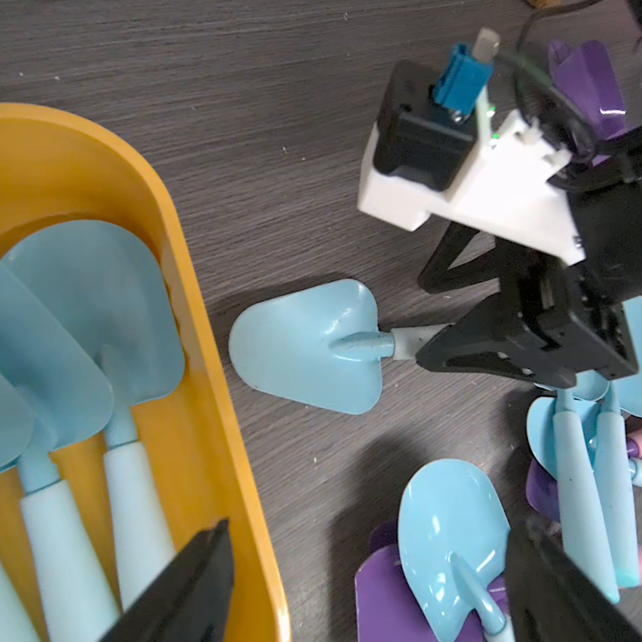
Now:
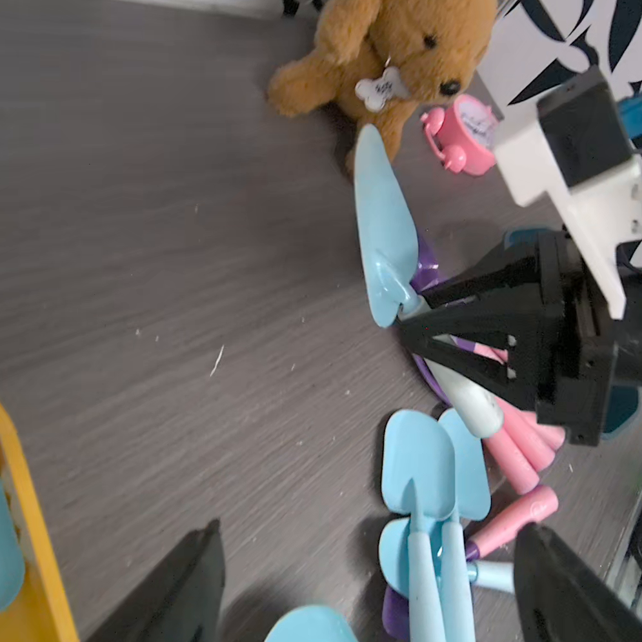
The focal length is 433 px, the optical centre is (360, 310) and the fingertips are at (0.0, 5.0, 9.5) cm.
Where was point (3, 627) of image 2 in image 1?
[167, 411]
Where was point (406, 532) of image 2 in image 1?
[551, 411]
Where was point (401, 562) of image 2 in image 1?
[546, 441]
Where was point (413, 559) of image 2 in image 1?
[561, 439]
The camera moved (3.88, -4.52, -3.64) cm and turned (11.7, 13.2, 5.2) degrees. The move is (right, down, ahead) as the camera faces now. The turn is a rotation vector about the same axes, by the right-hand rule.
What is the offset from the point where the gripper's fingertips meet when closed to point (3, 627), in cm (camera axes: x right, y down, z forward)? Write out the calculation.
In image 1: (167, 411)
Lens distortion: small, but non-square pixels can throw off triangulation
Depth ≈ 20.3 cm
Right of the camera ≈ -16.8 cm
Down from the camera ≈ 14.0 cm
From the fingertips = (right, down, depth) - fingertips = (-16.8, 14.0, 20.3) - (0.0, 5.0, 9.5) = (-16.8, 9.0, 10.8) cm
Between the fingers? no
